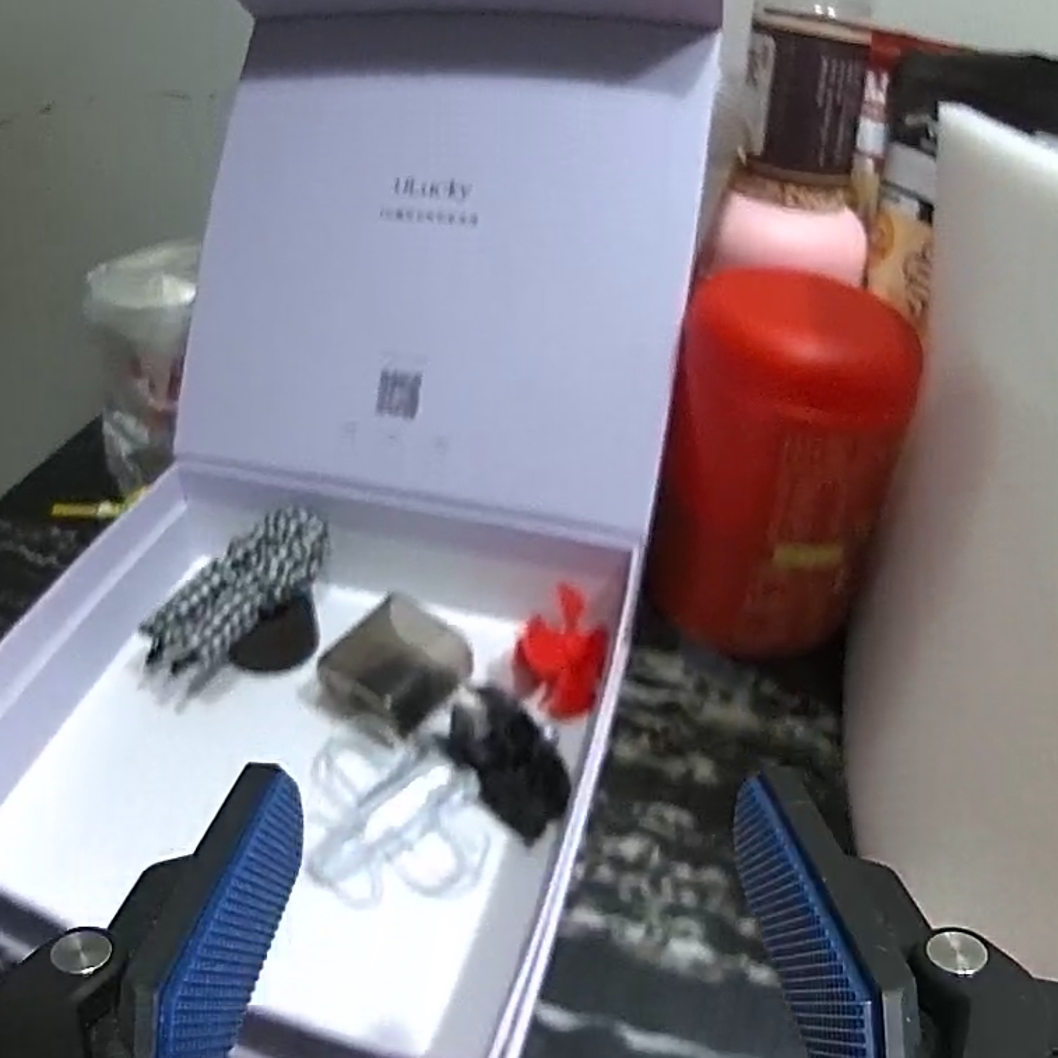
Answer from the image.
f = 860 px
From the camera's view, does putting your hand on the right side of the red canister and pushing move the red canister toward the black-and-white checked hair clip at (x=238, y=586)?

yes

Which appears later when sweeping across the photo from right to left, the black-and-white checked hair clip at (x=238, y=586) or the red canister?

the black-and-white checked hair clip

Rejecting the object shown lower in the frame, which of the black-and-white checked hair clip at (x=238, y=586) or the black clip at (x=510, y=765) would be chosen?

the black-and-white checked hair clip

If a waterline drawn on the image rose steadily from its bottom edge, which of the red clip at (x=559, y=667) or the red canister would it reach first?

the red clip

